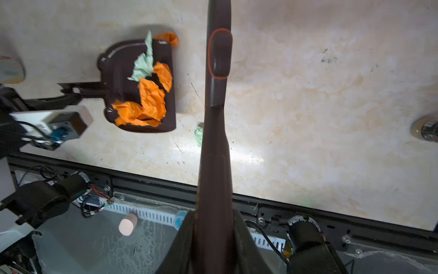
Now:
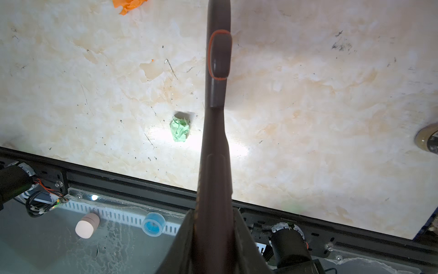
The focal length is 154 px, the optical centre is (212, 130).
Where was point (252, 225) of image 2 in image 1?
[269, 219]
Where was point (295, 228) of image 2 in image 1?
[310, 220]
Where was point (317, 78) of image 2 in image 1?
[312, 86]
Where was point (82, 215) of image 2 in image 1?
[123, 215]
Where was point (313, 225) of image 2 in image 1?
[328, 218]
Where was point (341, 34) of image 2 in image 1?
[327, 51]
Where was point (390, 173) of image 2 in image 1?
[394, 163]
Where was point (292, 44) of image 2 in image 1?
[288, 62]
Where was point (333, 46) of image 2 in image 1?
[322, 60]
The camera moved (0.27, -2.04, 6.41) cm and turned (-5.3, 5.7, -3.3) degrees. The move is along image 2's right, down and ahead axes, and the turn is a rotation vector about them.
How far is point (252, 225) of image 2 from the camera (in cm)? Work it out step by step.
In image 1: (269, 219)
Lens distortion: small, but non-square pixels can throw off triangulation
Estimated depth ≈ 32.9 cm
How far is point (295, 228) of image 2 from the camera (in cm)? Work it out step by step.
In image 1: (310, 220)
Lens distortion: small, but non-square pixels can throw off triangulation
Estimated depth ≈ 31.9 cm
